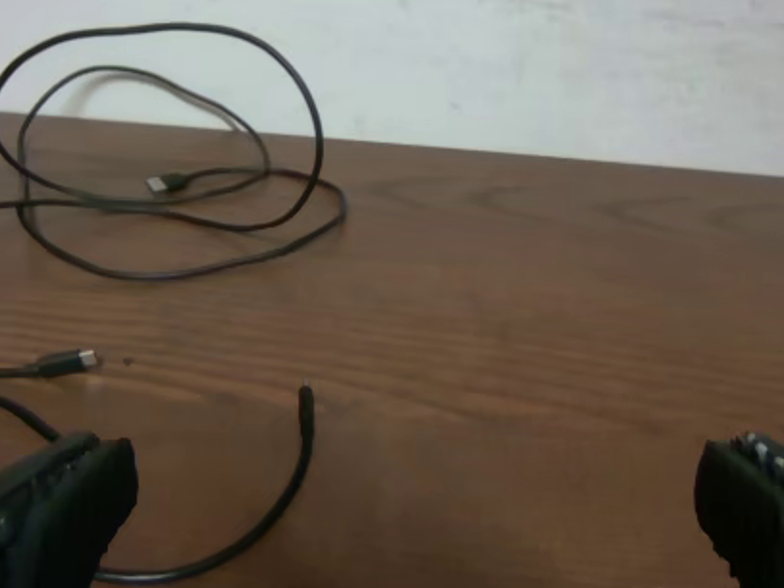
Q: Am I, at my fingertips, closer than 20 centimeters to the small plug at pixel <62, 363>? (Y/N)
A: N
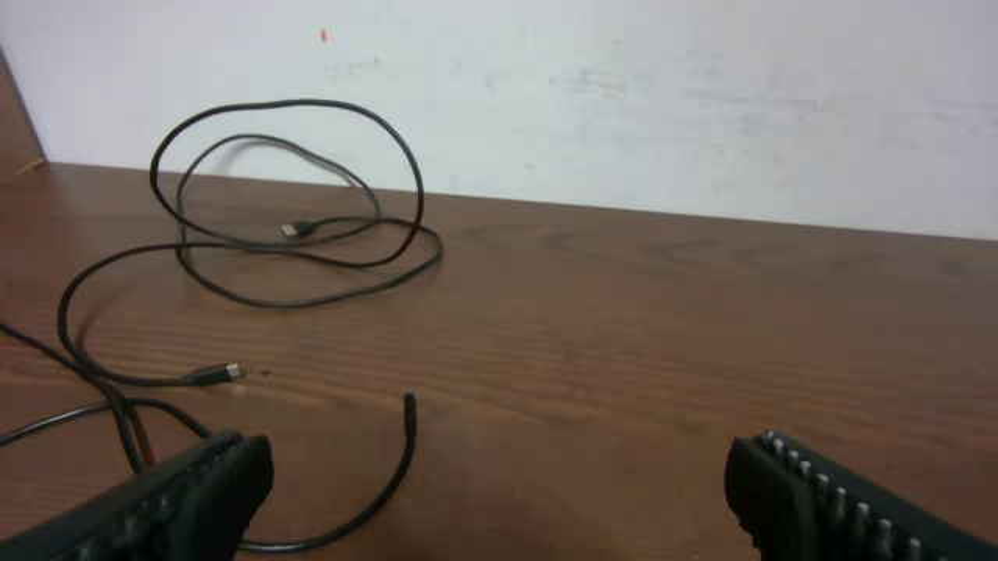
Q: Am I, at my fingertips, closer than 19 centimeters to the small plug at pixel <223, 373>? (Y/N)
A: N
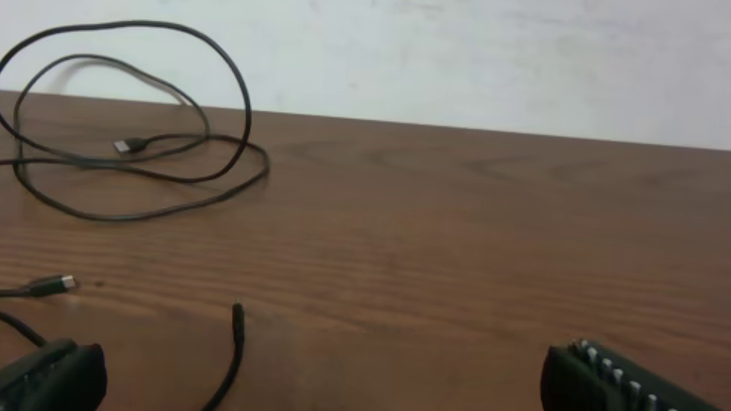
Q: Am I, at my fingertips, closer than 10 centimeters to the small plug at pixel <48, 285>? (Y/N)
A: N
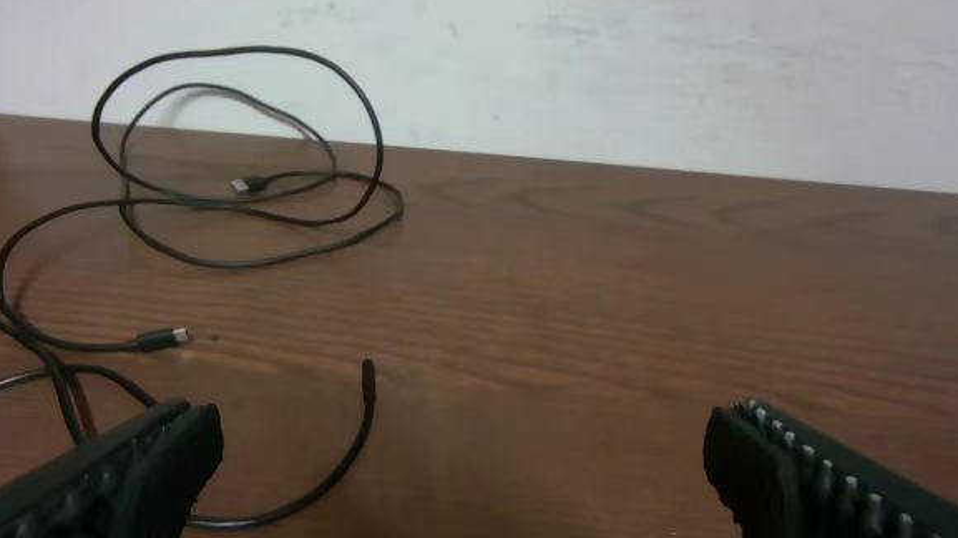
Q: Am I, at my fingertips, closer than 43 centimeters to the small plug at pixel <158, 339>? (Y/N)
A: Y
